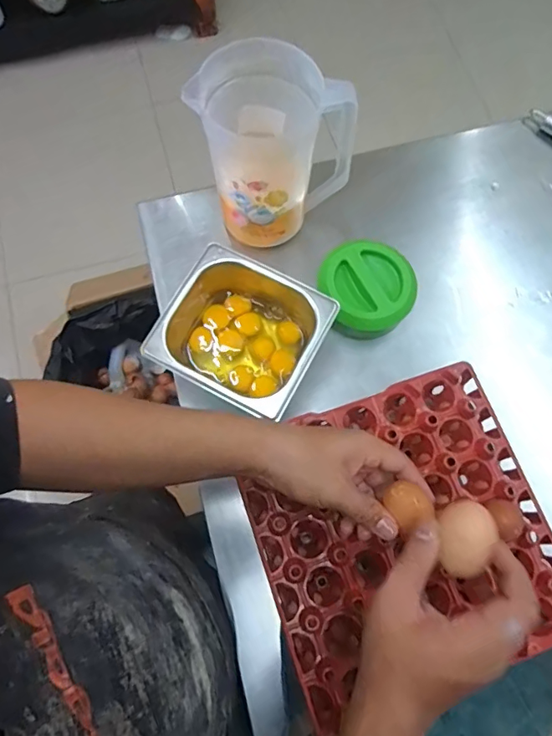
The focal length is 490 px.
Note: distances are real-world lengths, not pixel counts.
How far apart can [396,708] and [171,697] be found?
0.149m

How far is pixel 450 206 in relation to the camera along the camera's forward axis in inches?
28.48

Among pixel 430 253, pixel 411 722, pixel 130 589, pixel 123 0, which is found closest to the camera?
pixel 411 722

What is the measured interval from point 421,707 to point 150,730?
17.0cm

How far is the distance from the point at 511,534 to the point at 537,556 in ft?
0.157

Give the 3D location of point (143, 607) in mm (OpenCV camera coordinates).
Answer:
(-98, 177, 364)

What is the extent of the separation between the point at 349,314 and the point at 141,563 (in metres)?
0.372

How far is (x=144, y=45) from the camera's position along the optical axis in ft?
6.265

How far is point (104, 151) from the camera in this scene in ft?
6.748

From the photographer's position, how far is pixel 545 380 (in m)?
0.648

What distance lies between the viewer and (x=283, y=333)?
63.9cm

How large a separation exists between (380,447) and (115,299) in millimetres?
876

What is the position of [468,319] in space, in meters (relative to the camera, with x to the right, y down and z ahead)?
(0.263, -0.067, 0.671)

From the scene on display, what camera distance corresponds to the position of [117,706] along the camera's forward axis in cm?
28.6

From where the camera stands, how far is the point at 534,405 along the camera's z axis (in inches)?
25.26

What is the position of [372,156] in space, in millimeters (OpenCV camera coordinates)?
(150, -327, 763)

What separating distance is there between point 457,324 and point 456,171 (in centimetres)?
24.6

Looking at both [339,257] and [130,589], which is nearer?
[130,589]

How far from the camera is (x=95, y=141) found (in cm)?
203.8

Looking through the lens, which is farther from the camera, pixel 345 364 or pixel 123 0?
pixel 123 0

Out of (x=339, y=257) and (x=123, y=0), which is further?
(x=123, y=0)

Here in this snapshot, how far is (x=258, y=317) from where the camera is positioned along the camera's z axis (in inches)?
25.01

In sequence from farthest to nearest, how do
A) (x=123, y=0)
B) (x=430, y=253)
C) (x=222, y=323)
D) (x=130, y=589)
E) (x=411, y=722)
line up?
(x=123, y=0), (x=430, y=253), (x=222, y=323), (x=130, y=589), (x=411, y=722)
